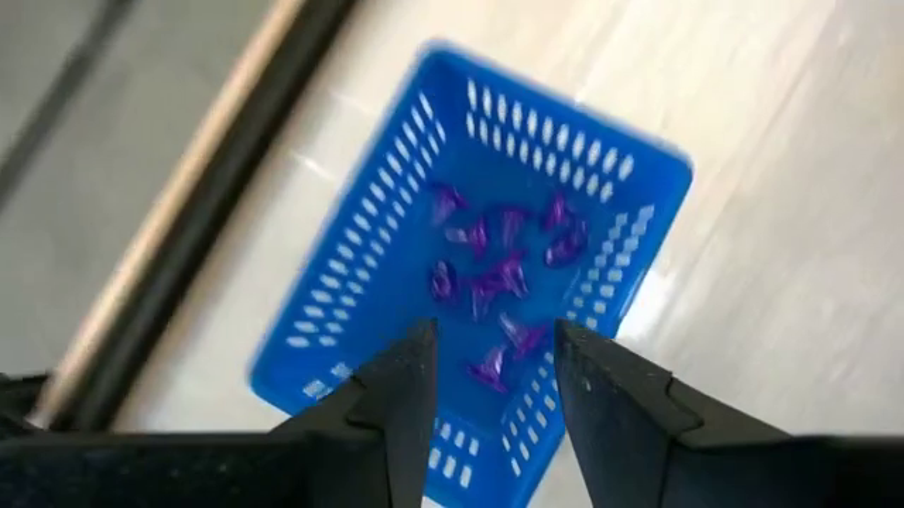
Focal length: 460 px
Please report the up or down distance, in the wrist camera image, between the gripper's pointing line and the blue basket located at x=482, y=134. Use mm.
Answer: A correction of 37mm up.
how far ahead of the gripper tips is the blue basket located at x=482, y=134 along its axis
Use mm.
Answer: Estimated 127mm.
